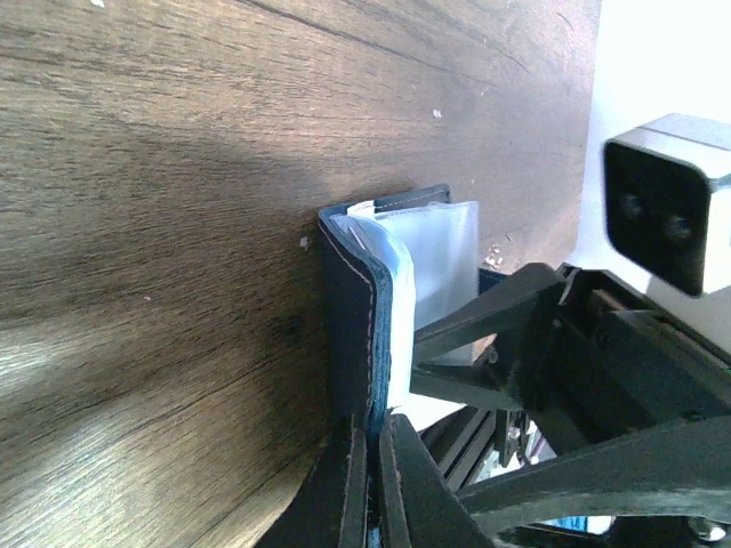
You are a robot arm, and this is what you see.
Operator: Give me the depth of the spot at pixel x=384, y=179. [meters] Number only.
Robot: 0.177
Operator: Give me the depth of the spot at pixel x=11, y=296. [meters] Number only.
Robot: 0.078
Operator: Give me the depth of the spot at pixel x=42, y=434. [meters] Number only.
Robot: 0.085
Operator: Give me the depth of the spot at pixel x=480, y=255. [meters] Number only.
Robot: 0.288
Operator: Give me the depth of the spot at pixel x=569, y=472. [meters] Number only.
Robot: 0.108
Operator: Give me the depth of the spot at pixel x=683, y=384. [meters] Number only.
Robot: 0.127
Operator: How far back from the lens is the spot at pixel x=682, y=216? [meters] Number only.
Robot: 0.119
